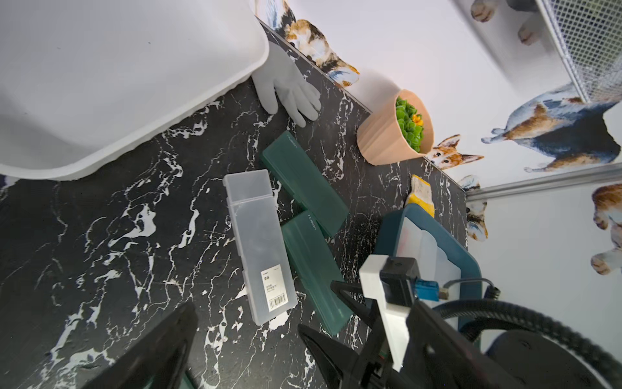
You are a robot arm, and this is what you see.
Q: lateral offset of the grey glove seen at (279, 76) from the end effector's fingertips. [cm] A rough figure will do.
Estimate: 5 centimetres to the left.
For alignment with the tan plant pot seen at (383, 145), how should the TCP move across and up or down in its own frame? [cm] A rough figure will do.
Move the gripper 17 centimetres to the right and 4 centimetres down.
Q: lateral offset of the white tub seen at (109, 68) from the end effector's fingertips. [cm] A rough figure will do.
Estimate: 26 centimetres to the left.
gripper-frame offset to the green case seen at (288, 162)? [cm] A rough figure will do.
The fingertips will meet the green case seen at (288, 162) after a gripper-frame move of 3 centimetres to the left, 4 centimetres down and 30 centimetres forward.
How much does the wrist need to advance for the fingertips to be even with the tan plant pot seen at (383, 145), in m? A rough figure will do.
About 0.38 metres.
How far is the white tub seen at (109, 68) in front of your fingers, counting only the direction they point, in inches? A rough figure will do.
10 inches from the fingertips.
